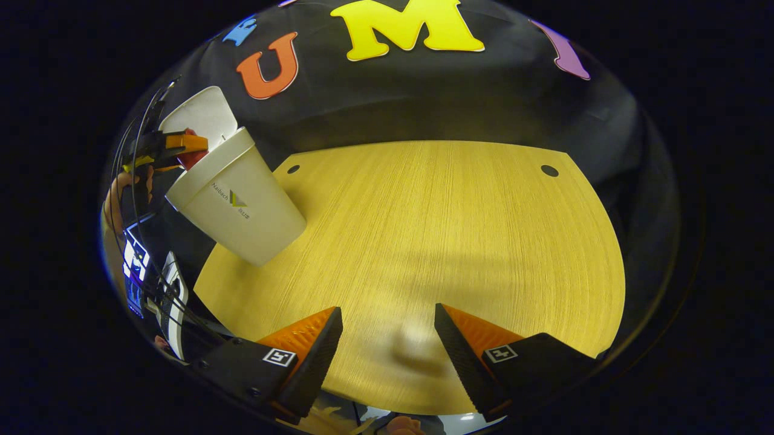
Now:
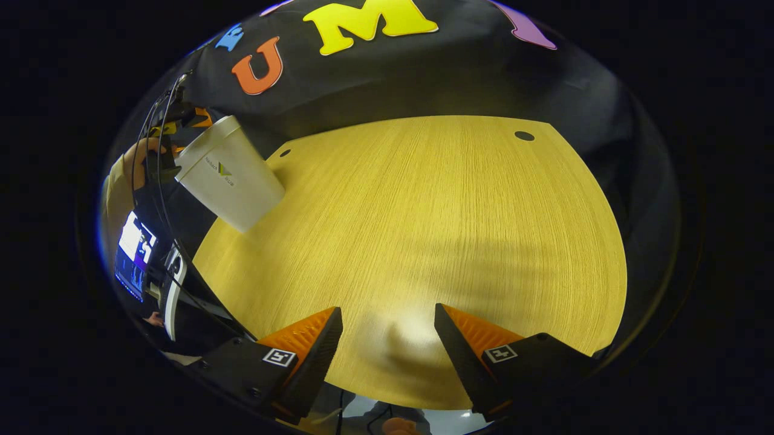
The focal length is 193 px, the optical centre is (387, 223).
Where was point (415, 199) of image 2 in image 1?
[466, 244]
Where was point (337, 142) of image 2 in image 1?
[357, 163]
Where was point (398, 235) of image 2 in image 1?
[457, 283]
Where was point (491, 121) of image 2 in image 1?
[516, 151]
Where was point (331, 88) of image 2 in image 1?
[352, 100]
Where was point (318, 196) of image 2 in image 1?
[354, 232]
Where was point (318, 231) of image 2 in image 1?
[364, 277]
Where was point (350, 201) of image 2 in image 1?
[396, 243]
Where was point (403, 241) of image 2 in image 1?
[463, 290]
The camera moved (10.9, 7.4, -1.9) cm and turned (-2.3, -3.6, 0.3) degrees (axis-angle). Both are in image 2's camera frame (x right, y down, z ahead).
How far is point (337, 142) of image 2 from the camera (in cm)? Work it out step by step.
Same point in image 1: (357, 163)
Lens distortion: too large to triangulate
Estimated depth ~ 56.4 cm
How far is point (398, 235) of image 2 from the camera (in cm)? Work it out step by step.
Same point in image 1: (457, 283)
Lens distortion: too large to triangulate
Estimated depth ~ 28.8 cm
